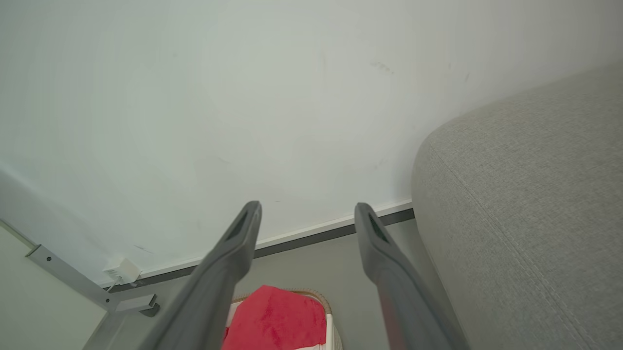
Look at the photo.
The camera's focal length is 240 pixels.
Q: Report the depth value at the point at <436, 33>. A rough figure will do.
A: Estimated at 0.43 m.
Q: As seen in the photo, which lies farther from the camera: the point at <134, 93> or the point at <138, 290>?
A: I think the point at <138, 290>.
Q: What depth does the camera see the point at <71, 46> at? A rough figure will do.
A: I'd estimate 0.46 m.
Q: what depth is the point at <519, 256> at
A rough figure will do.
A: Somewhere near 0.20 m.
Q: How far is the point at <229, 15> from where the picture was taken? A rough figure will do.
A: Estimated at 0.43 m.
